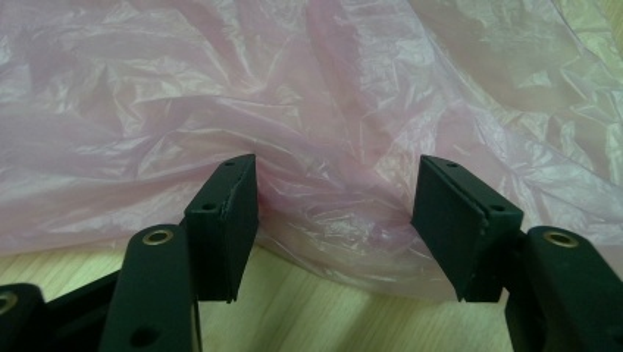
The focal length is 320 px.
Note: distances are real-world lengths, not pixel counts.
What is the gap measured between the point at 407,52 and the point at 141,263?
0.450 ft

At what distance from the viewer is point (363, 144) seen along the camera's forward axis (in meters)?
0.132

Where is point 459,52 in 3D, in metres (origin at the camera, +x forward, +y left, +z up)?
(0.170, -0.079, 0.067)

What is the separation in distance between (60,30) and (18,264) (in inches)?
4.31

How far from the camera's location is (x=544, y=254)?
0.211ft

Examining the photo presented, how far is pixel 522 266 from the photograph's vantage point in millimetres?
70

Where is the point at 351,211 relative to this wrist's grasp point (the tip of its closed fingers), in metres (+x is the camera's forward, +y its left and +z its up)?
(0.005, -0.005, -0.006)

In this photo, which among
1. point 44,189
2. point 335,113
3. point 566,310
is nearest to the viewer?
point 566,310

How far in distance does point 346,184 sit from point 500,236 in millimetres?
58

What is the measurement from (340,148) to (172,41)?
9.3 centimetres

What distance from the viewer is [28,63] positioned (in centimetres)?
13.3

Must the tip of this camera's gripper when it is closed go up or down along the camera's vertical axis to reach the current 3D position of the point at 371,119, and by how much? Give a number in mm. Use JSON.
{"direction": "up", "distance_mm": 31}

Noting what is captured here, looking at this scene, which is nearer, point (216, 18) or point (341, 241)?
point (341, 241)

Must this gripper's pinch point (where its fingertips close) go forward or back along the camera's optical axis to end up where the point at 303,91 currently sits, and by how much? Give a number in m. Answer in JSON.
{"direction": "forward", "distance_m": 0.029}

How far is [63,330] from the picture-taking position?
63mm

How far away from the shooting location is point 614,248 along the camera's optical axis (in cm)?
12.0

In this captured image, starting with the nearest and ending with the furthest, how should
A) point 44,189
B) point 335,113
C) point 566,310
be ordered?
point 566,310 < point 44,189 < point 335,113

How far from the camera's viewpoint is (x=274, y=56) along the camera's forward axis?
0.149 m

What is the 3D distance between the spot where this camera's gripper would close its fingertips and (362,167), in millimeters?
20

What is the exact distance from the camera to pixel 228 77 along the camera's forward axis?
0.143 meters

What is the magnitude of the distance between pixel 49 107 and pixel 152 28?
5.7cm

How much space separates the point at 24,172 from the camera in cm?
10.6

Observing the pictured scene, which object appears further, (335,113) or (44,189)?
(335,113)

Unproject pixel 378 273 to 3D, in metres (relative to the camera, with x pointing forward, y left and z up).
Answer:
(0.112, -0.024, -0.034)

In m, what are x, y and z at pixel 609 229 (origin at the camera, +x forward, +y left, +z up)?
(0.123, -0.115, -0.021)

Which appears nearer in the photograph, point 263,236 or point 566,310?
point 566,310

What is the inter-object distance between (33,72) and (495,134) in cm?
19.8
